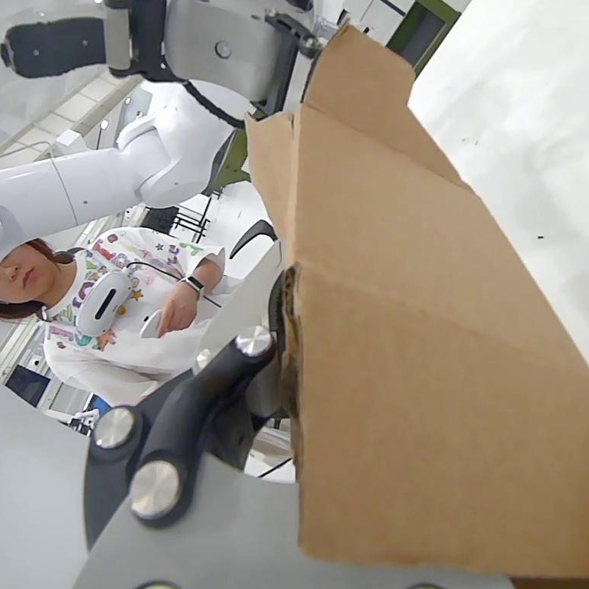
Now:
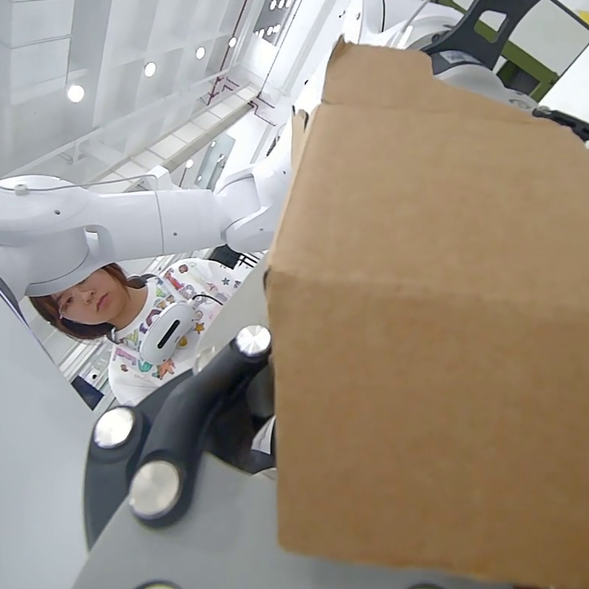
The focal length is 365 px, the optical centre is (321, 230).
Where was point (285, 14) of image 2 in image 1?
out of view
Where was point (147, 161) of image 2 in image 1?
[54, 125]
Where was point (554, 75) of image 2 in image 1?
[456, 14]
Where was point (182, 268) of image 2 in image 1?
[111, 238]
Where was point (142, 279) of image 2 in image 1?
[69, 253]
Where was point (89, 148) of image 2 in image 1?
out of view
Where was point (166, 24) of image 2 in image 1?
out of view
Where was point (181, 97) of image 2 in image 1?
hidden
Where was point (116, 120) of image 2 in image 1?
[10, 82]
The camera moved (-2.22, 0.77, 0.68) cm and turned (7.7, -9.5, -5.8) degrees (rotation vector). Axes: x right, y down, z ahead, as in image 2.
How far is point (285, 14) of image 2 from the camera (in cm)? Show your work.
Match in image 1: out of view, so can't triangulate
Depth ≈ 528.3 cm
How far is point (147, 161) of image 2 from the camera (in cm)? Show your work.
Match in image 1: (54, 125)
Lens distortion: too large to triangulate
Depth ≈ 543.1 cm
